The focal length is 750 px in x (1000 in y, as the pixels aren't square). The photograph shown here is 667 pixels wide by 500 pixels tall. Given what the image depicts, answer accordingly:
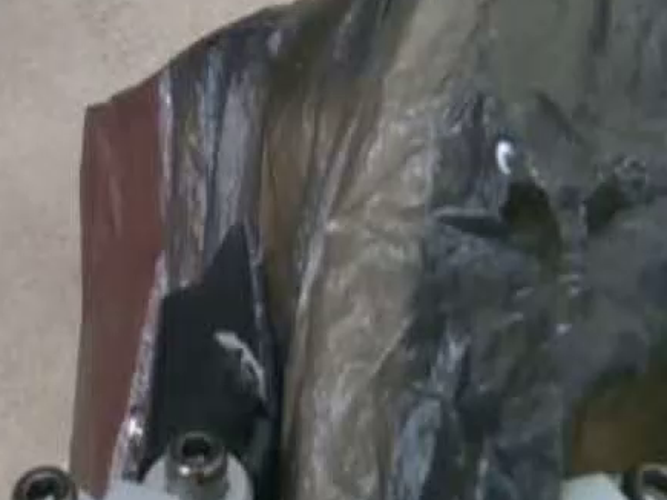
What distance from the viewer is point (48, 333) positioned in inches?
15.06

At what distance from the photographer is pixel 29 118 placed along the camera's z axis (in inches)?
16.68

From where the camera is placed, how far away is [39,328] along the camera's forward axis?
0.381 meters

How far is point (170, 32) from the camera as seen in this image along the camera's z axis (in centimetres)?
48.2

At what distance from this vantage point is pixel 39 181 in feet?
1.350

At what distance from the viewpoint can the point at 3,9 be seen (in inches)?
17.47
